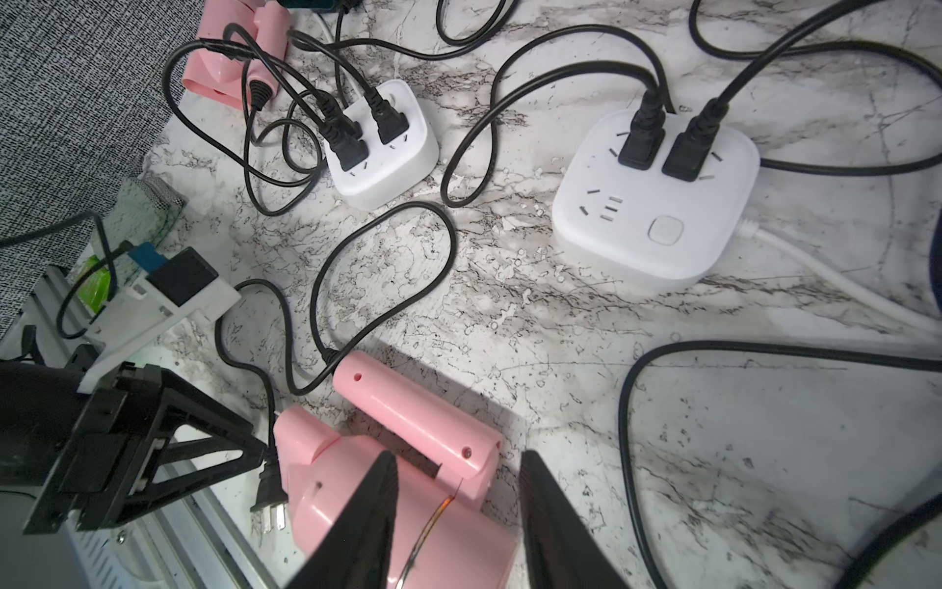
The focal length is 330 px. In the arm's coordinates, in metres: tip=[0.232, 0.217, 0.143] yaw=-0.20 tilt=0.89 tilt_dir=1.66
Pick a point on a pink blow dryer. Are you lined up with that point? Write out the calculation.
Pink blow dryer: at (453, 548)
Where the gripper would land if lowered straight down: (529, 447)
Error right in the image ≈ -0.033 m
Error up in the image ≈ -0.040 m
Image right, in the arm's axes = (cos(yaw), sin(yaw)) = (cos(-0.20), sin(-0.20)) = (0.980, -0.199)
Image up, in the arm's axes = (-sin(yaw), cos(yaw)) = (0.199, 0.980)
Move = error right * image right + error up * image up = -0.033 * (0.980, -0.199) + (-0.040) * (0.199, 0.980) = (-0.040, -0.033) m
New position = tip + move = (0.232, 0.217) + (-0.040, -0.033) = (0.192, 0.184) m
Length of the move = sqrt((-0.040)^2 + (-0.033)^2) = 0.052 m
Lined up (within 0.02 m)? 0.052 >= 0.02, so no
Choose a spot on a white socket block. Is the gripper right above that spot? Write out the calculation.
White socket block: at (400, 162)
Where the gripper would land if lowered straight down: (529, 447)
Error right in the image ≈ -0.086 m
Error up in the image ≈ 0.204 m
Image right, in the arm's axes = (cos(yaw), sin(yaw)) = (cos(-0.20), sin(-0.20)) = (0.980, -0.199)
Image up, in the arm's axes = (-sin(yaw), cos(yaw)) = (0.199, 0.980)
Move = error right * image right + error up * image up = -0.086 * (0.980, -0.199) + 0.204 * (0.199, 0.980) = (-0.044, 0.217) m
New position = tip + move = (0.232, 0.217) + (-0.044, 0.217) = (0.188, 0.434) m
Length of the move = sqrt((-0.044)^2 + 0.217^2) = 0.221 m
Lined up (within 0.02 m)? 0.221 >= 0.02, so no
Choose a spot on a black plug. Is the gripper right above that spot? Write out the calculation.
Black plug: at (692, 148)
Where the gripper would land if lowered straight down: (529, 447)
Error right in the image ≈ 0.108 m
Error up in the image ≈ 0.145 m
Image right, in the arm's axes = (cos(yaw), sin(yaw)) = (cos(-0.20), sin(-0.20)) = (0.980, -0.199)
Image up, in the arm's axes = (-sin(yaw), cos(yaw)) = (0.199, 0.980)
Move = error right * image right + error up * image up = 0.108 * (0.980, -0.199) + 0.145 * (0.199, 0.980) = (0.135, 0.121) m
New position = tip + move = (0.232, 0.217) + (0.135, 0.121) = (0.367, 0.338) m
Length of the move = sqrt(0.135^2 + 0.121^2) = 0.181 m
Lined up (within 0.02 m)? 0.181 >= 0.02, so no
